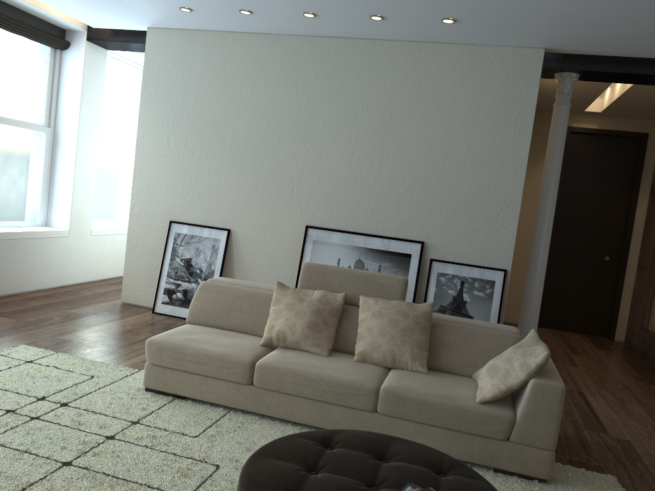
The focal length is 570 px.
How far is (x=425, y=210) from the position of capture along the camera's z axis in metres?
5.39

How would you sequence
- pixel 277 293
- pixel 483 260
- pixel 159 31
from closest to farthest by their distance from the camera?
pixel 277 293
pixel 483 260
pixel 159 31

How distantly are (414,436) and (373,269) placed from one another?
2.35 metres

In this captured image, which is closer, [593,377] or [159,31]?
[593,377]

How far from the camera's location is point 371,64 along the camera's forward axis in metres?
5.45

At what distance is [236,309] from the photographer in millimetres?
4140

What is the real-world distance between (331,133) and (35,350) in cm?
321

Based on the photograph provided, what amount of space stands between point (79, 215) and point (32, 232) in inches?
30.0

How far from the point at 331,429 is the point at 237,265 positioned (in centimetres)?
344

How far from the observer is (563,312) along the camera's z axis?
7939mm

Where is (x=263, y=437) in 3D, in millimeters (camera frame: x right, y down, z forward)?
(-366, 1105, 3260)

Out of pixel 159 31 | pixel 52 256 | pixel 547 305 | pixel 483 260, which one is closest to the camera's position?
pixel 483 260

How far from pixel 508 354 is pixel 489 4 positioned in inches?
101

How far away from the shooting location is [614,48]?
4.84 m

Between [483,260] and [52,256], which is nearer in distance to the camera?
[483,260]

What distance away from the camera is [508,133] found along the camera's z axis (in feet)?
16.9

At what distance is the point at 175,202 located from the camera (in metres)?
6.05

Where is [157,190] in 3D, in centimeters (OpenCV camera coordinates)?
(-183, -60, 610)

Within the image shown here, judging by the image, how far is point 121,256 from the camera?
7.83m

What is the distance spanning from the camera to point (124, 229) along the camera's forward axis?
7.80 m

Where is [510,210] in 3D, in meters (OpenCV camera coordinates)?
(1.67, -0.32, 5.19)

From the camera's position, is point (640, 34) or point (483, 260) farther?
point (483, 260)

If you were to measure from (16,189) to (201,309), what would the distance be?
137 inches
